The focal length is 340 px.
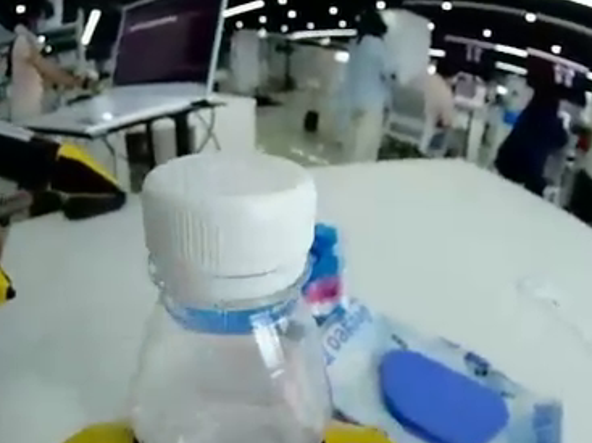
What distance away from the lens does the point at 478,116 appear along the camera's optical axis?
10.286 feet

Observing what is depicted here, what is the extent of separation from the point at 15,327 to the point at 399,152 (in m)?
3.11

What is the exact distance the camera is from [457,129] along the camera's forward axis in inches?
117.31

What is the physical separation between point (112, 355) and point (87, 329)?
41 millimetres

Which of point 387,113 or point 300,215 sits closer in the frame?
point 300,215

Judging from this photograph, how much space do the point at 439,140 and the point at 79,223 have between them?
2.95 meters

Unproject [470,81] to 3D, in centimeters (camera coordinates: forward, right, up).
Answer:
(285.5, 174.6, 140.6)

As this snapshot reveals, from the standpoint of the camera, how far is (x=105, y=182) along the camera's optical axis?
0.19m

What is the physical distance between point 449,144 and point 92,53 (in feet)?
13.95

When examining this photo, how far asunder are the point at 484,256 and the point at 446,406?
0.983 ft

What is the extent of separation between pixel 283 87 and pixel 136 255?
5.10 metres

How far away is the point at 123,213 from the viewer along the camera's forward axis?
1.456 feet

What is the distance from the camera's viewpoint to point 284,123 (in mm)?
4983

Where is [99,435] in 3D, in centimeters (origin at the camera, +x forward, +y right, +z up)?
(7.0, -5.3, -5.9)

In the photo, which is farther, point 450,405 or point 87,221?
point 87,221

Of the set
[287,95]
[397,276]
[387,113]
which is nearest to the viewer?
[397,276]

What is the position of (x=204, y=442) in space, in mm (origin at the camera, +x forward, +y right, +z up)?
(64, -19, -50)

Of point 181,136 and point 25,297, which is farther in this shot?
point 181,136

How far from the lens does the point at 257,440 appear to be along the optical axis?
2.65 inches

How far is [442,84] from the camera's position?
2.58 m

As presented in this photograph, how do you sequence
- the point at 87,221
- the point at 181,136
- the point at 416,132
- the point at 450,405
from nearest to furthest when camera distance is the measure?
the point at 450,405 → the point at 87,221 → the point at 181,136 → the point at 416,132

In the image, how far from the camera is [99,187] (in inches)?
7.34

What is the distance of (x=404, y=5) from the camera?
4.38 meters
